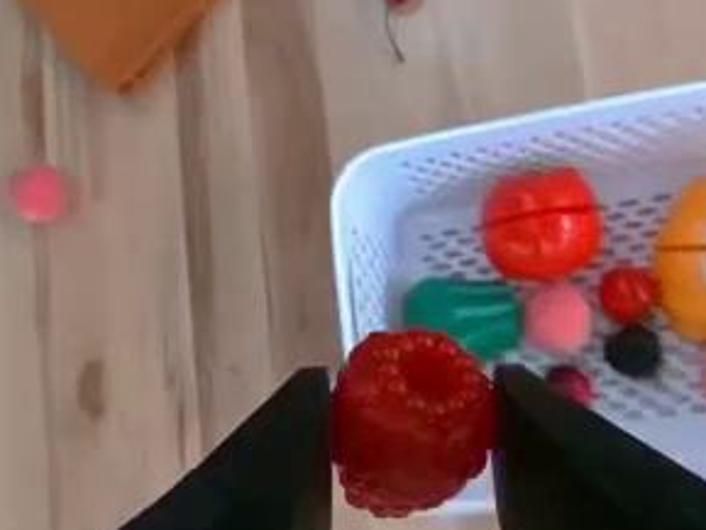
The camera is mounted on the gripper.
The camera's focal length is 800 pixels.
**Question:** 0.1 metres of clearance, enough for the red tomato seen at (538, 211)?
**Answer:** Yes

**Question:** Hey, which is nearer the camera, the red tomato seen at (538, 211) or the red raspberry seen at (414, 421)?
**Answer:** The red raspberry

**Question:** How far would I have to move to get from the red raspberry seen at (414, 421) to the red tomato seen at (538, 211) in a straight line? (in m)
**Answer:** 0.258 metres

